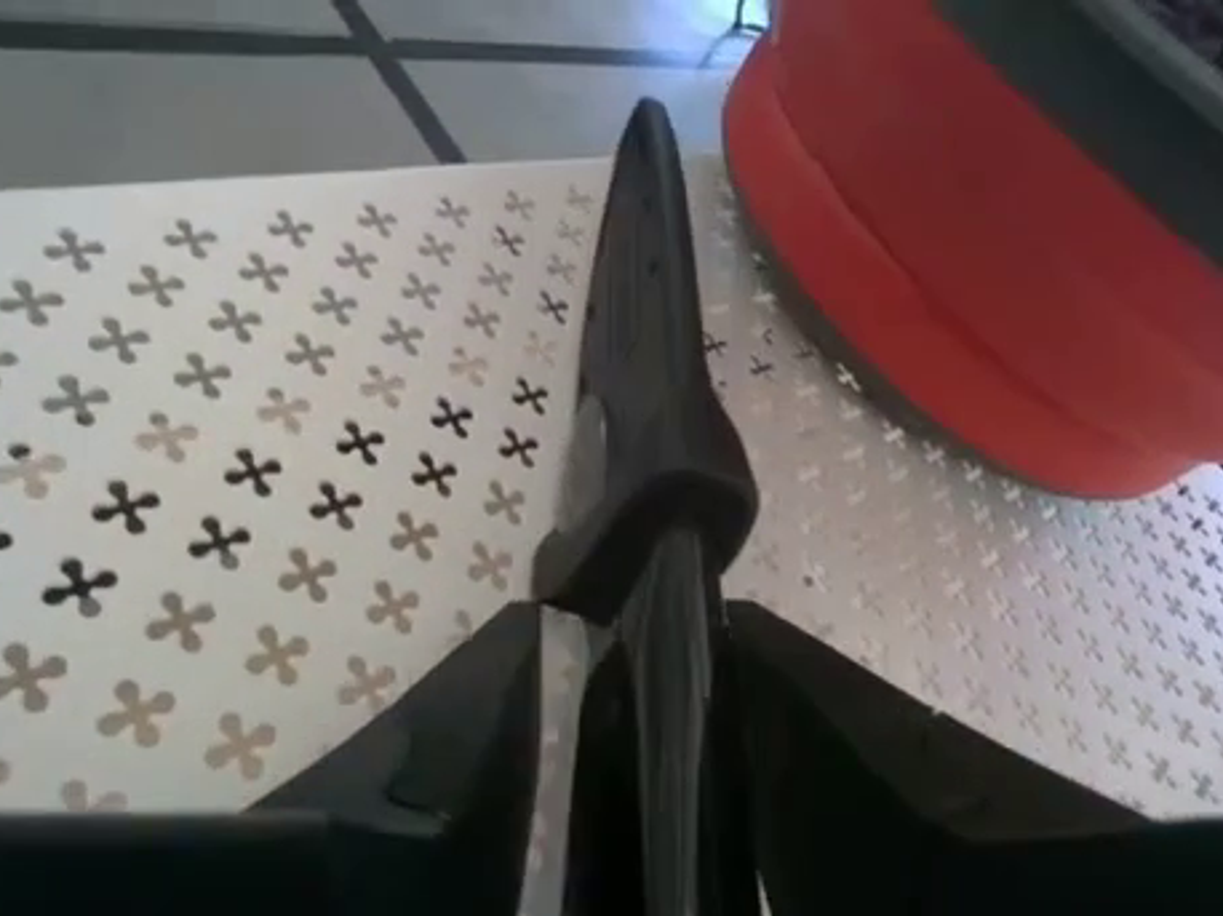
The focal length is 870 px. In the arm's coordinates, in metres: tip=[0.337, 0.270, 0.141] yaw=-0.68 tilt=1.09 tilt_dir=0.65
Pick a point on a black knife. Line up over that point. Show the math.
Black knife: at (652, 455)
Going straight down, the gripper lands at: (643, 640)
Offset right in the picture ≈ -0.008 m
Offset up in the picture ≈ 0.012 m
Picture right, in the arm's axes = (cos(yaw), sin(yaw)) = (cos(-0.68), sin(-0.68)) = (0.778, -0.629)
Picture up, in the arm's axes = (-sin(yaw), cos(yaw)) = (0.629, 0.778)
Move = offset right × picture right + offset up × picture up = -0.008 × (0.778, -0.629) + 0.012 × (0.629, 0.778) = (0.001, 0.014) m
Target = tip + move = (0.337, 0.270) + (0.001, 0.014) = (0.338, 0.284) m
Length of the move = √(0.001² + 0.014²) = 0.014 m
Lined up before the move (within 0.02 m)? 0.014 < 0.02, so yes
